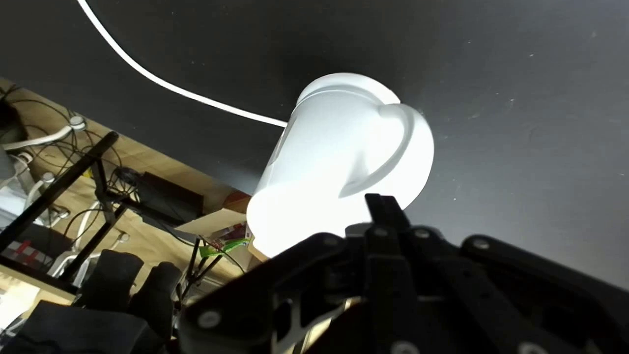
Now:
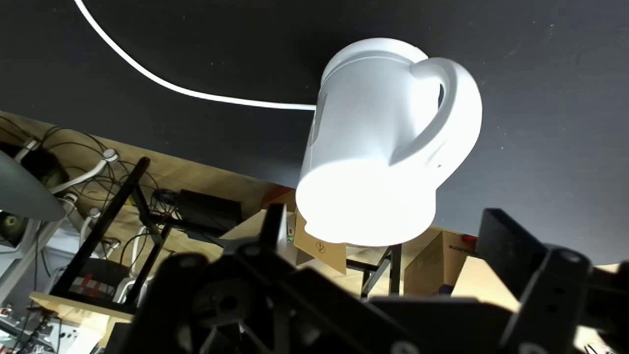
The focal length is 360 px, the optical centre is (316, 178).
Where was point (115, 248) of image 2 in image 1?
[63, 217]
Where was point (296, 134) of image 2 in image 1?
[264, 147]
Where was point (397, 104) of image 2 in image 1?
[359, 141]
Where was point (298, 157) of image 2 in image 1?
[260, 168]
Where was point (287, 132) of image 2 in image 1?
[255, 143]
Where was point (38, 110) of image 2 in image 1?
[6, 66]
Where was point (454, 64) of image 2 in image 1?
[415, 115]
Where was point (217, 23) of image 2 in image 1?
[208, 26]
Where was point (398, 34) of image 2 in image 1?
[376, 74]
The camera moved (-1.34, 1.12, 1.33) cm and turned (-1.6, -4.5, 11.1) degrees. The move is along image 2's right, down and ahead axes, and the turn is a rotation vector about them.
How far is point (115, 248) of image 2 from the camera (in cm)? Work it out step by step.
Match in image 1: (63, 217)
Lens distortion: small
Without the rotation = (63, 217) rotated by (1.6, 4.5, -11.1) degrees = (114, 248)
Shift in x = 114 - 115 = -1 px, too small to triangulate
Depth ≈ 287.1 cm
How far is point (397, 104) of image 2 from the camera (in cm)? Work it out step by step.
Match in image 1: (359, 141)
Lens distortion: small
Without the rotation = (359, 141) rotated by (1.6, 4.5, -11.1) degrees = (379, 120)
Shift in x = 379 - 397 = -18 px
Pixels from centre = 379 - 316 = 63 px
Depth = (focal length · move right - pixels from centre · move ahead) / shift = (360 · (-1.34) - 63 · 1.33) / (-18) = (-482.4 - 83.79) / (-18) = -566.19 / (-18) = 31.5 cm
